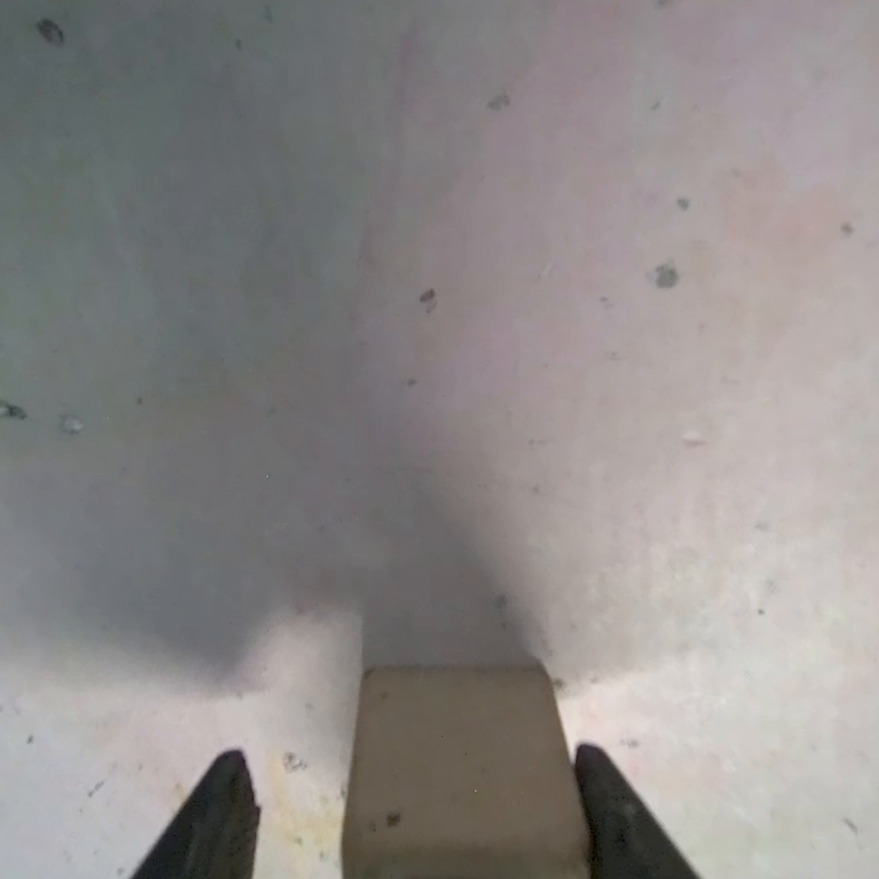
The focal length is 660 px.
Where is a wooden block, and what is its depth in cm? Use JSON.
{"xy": [465, 821], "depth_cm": 7.6}
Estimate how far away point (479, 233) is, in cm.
8.2
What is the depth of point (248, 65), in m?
0.077
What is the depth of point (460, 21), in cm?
7.5
